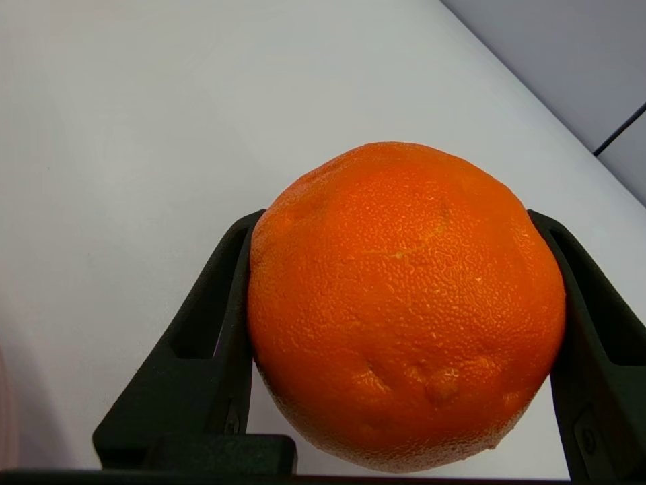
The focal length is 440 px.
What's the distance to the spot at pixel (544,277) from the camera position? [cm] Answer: 8.3 centimetres.
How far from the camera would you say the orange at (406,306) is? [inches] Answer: 2.9 inches.
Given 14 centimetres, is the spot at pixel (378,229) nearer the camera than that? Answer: Yep.
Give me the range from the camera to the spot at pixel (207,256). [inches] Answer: 7.2 inches.
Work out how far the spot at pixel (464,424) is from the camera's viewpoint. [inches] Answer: 3.0 inches.
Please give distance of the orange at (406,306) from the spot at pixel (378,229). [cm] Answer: 1.5 centimetres.
